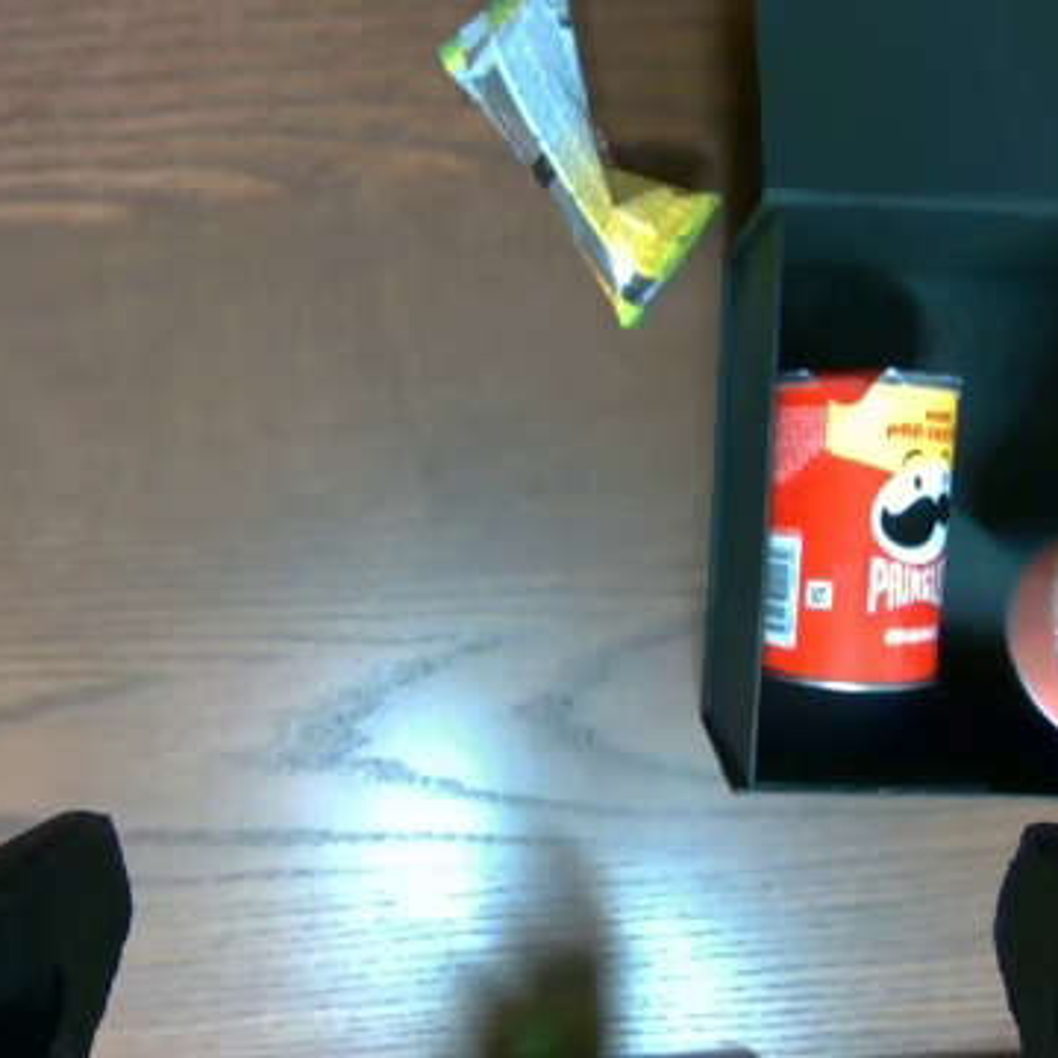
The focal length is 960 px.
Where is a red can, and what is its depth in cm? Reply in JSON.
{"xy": [865, 421], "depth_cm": 29.8}
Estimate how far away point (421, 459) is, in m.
0.373
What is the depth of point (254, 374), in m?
0.371
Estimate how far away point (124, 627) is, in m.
0.381
